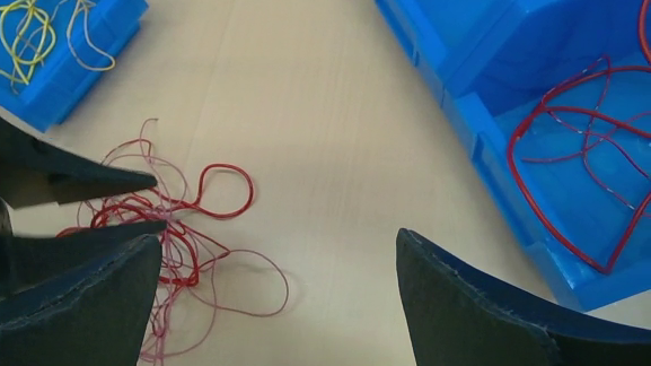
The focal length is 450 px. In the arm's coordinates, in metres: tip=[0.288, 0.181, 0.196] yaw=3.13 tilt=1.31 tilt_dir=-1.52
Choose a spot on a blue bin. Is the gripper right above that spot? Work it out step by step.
Blue bin: at (501, 2)
Going straight down, the gripper lands at: (348, 317)
Offset right in the picture ~ 0.107 m
Offset up in the picture ~ 0.143 m
Picture right, in the arm's axes = (cos(yaw), sin(yaw)) = (cos(3.13), sin(3.13)) = (-1.000, 0.012)
Picture up, in the arm's axes = (-sin(yaw), cos(yaw)) = (-0.012, -1.000)
Move = offset right * picture right + offset up * picture up = 0.107 * (-1.000, 0.012) + 0.143 * (-0.012, -1.000) = (-0.109, -0.142) m
Target = tip + move = (0.288, 0.181) + (-0.109, -0.142) = (0.179, 0.039) m
Distance to move = sqrt((-0.109)**2 + (-0.142)**2) = 0.179 m
Lined up (within 0.02 m)? 0.179 >= 0.02, so no
